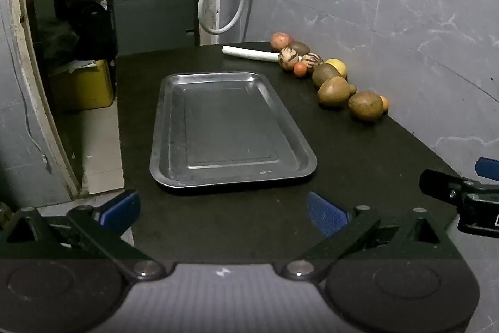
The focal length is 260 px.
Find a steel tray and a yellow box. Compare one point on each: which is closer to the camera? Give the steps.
Steel tray: at (223, 128), depth ~ 39.0 cm
Yellow box: at (84, 88), depth ~ 161.3 cm
Comparison: 39.0 < 161.3
Closer to the camera: steel tray
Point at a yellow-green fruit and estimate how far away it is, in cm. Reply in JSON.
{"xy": [335, 62], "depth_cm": 51.8}
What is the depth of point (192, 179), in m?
0.300
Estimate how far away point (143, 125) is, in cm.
39.0
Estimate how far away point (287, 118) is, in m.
0.391
